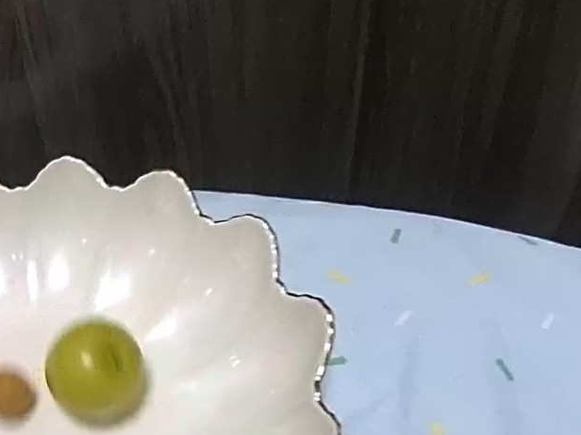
[request] What's the large yellow-green round fruit at pixel column 97, row 380's width? Tell me briefly.
[reply] roughly 4.6 cm
[request] Guess how far the light blue cloth at pixel column 474, row 338 is from the lens. Tell me briefly.
[reply] Maybe 31.5 cm.
[request] I need the actual distance from the light blue cloth at pixel column 474, row 338 to the large yellow-green round fruit at pixel column 97, row 380, not the on-screen one. Tell me briefly.
[reply] Approximately 21.4 cm.
